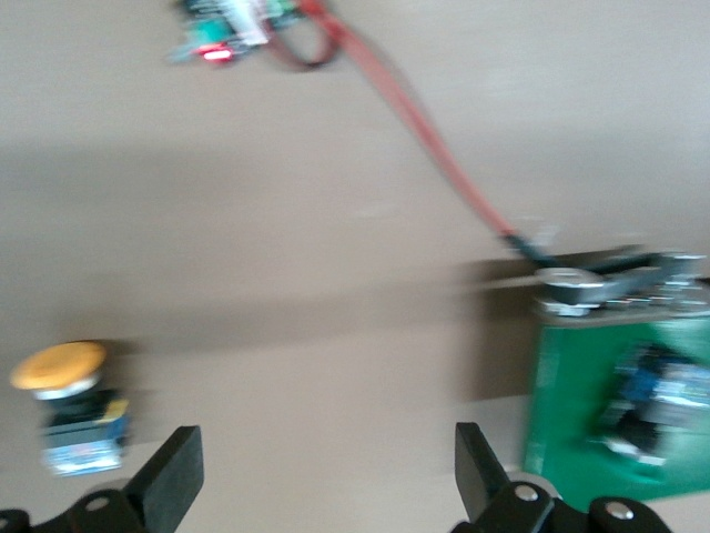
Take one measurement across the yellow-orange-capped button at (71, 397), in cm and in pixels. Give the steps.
True size ~ 8.4 cm
Opposite edges: (50, 346), (103, 470)
Size in the image = sqrt((103 - 50)**2 + (470 - 346)**2) = 135 px
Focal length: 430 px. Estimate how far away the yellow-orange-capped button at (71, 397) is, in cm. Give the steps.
Distance = focal length * true size / size in the image = 430 * 8.4 / 135 = 26.8 cm
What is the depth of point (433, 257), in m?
0.287
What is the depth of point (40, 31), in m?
0.206
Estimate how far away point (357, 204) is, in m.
0.265
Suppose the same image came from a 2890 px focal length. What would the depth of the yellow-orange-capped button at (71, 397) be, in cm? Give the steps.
Distance = focal length * true size / size in the image = 2890 * 8.4 / 135 = 179.8 cm
